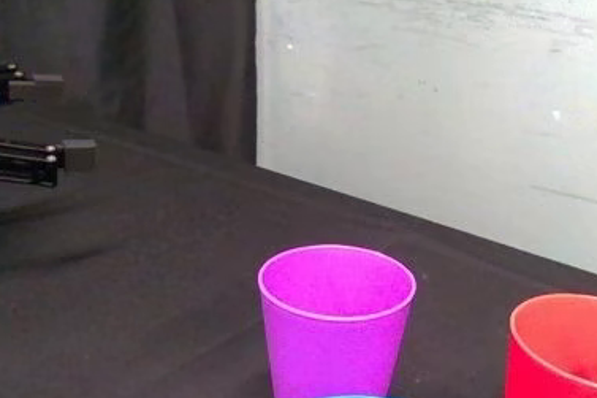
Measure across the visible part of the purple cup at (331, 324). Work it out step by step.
Physical span ≈ 5.6 cm
Opposite edges: (266, 333), (408, 314)
Apparent span = √((408 − 266)² + (333 − 314)²) = 143 px
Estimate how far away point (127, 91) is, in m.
0.879
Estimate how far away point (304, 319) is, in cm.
22.8
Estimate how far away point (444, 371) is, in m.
0.340
